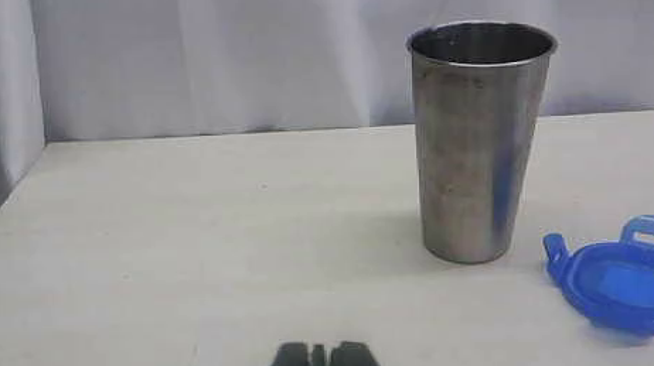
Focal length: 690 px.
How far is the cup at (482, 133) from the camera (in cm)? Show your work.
Physical size ≈ 15.9 cm
Edges: (482, 21), (482, 263)
Size in pixels = 263 − 21 = 242 px
Depth = focal length × physical size ÷ size in pixels = 690 × 15.9 ÷ 242 = 45.3 cm
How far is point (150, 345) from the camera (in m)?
0.420
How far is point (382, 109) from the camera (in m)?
0.678
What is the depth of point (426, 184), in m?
0.456
